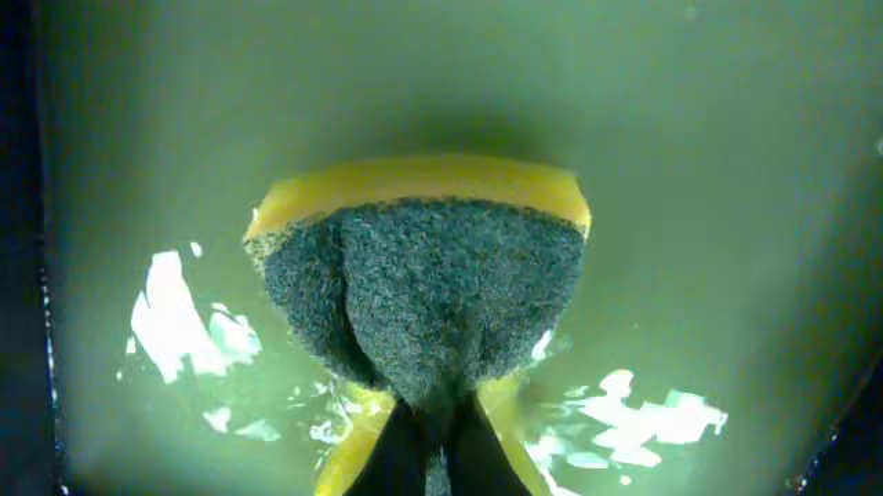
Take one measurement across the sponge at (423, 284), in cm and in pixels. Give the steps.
True size ≈ 5.1 cm
Endpoints: (407, 157), (443, 437)
Size in pixels = sqrt((443 - 407)^2 + (437 - 157)^2) = 282 px
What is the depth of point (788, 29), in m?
0.07
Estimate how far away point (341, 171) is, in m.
0.09
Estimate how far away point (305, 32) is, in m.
0.08
